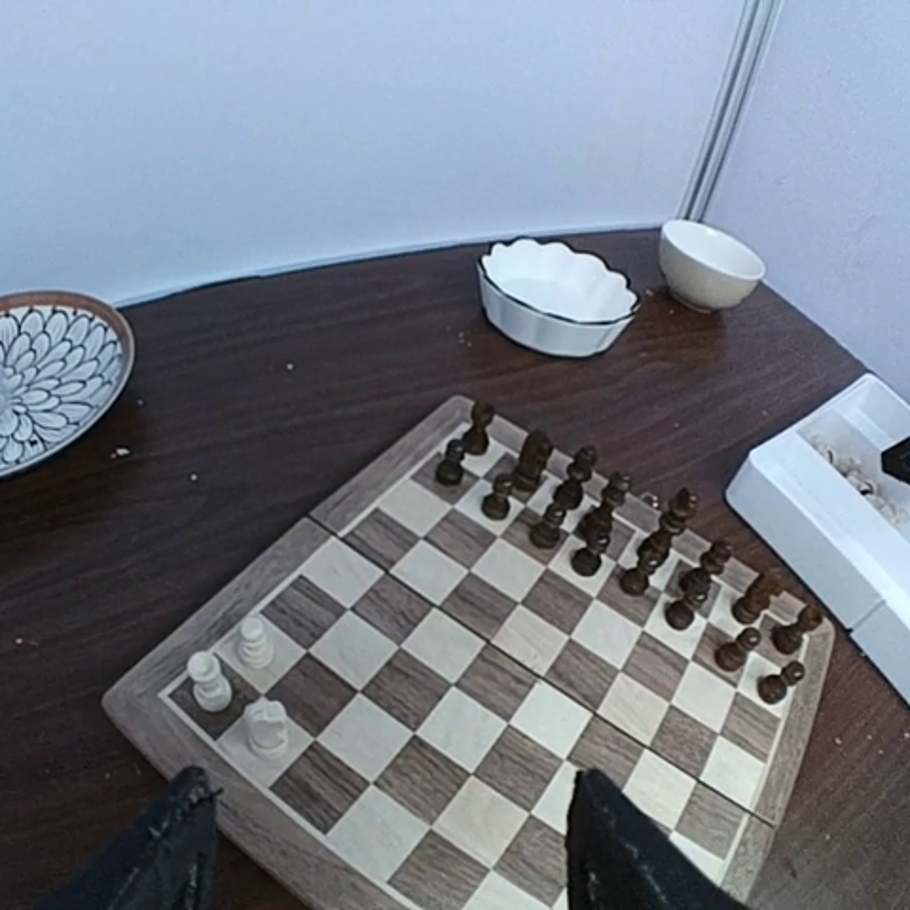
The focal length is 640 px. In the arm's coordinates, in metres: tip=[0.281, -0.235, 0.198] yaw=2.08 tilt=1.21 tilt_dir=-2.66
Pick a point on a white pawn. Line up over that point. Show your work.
White pawn: pixel (211, 687)
Spot straight below the gripper: below the image
Gap right in the image ≈ -0.064 m
Gap up in the image ≈ 0.085 m
Image right, in the arm's axes = (cos(yaw), sin(yaw)) = (cos(2.08), sin(2.08)) = (-0.487, 0.873)
Image up, in the arm's axes = (-sin(yaw), cos(yaw)) = (-0.873, -0.487)
Move = gap right × image right + gap up × image up = -0.064 × (-0.487, 0.873) + 0.085 × (-0.873, -0.487) = (-0.043, -0.097) m
Target = tip + move = (0.281, -0.235) + (-0.043, -0.097) = (0.238, -0.332) m
Length of the move = √((-0.043)² + (-0.097)²) = 0.106 m
Already lined up (within 0.02 m)? 0.106 ≥ 0.02, so no
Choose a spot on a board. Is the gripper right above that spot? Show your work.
Board: pixel (452, 672)
Spot straight below the gripper: below the image
Gap right in the image ≈ 0.042 m
Gap up in the image ≈ 0.107 m
Image right, in the arm's axes = (cos(yaw), sin(yaw)) = (cos(2.08), sin(2.08)) = (-0.487, 0.873)
Image up, in the arm's axes = (-sin(yaw), cos(yaw)) = (-0.873, -0.487)
Move = gap right × image right + gap up × image up = 0.042 × (-0.487, 0.873) + 0.107 × (-0.873, -0.487) = (-0.114, -0.015) m
Target = tip + move = (0.281, -0.235) + (-0.114, -0.015) = (0.167, -0.250) m
Length of the move = √((-0.114)² + (-0.015)²) = 0.115 m
Lined up (within 0.02 m)? 0.115 ≥ 0.02, so no
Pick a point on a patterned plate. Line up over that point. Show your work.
Patterned plate: pixel (69, 345)
Spot straight below the gripper: below the image
Gap right in the image ≈ -0.233 m
Gap up in the image ≈ 0.345 m
Image right, in the arm's axes = (cos(yaw), sin(yaw)) = (cos(2.08), sin(2.08)) = (-0.487, 0.873)
Image up, in the arm's axes = (-sin(yaw), cos(yaw)) = (-0.873, -0.487)
Move = gap right × image right + gap up × image up = -0.233 × (-0.487, 0.873) + 0.345 × (-0.873, -0.487) = (-0.188, -0.371) m
Target = tip + move = (0.281, -0.235) + (-0.188, -0.371) = (0.093, -0.606) m
Length of the move = √((-0.188)² + (-0.371)²) = 0.416 m
Already lined up (within 0.02 m)? 0.416 ≥ 0.02, so no
